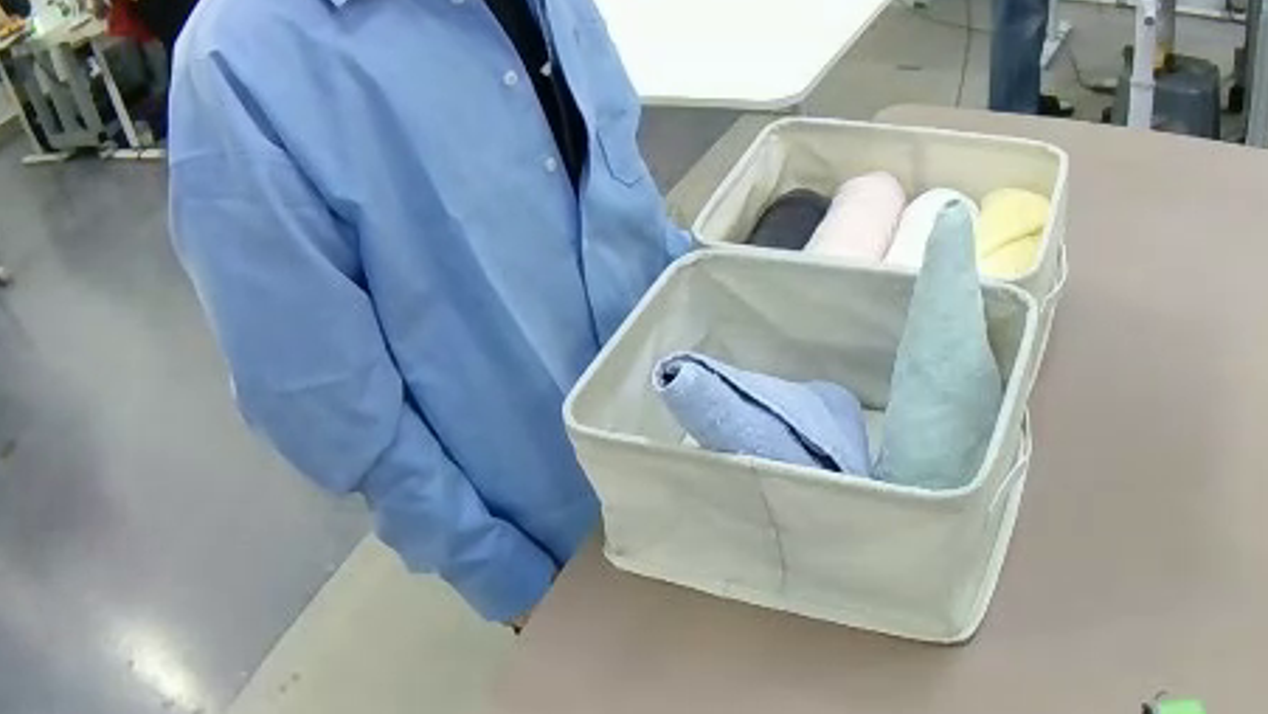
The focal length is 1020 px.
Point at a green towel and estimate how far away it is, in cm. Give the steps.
Location: (946, 392)
Opposite edges: (905, 341), (993, 359)
Apparent size = √((993 - 905)² + (359 - 341)²) = 90 px
Actual size ≈ 6.1 cm
Depth = focal length · actual size / apparent size = 1020 · 6.1 / 90 = 69.1 cm
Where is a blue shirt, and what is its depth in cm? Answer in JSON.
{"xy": [409, 279], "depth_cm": 63.4}
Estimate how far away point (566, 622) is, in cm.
70.8
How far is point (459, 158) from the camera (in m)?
0.62
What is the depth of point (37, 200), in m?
3.88
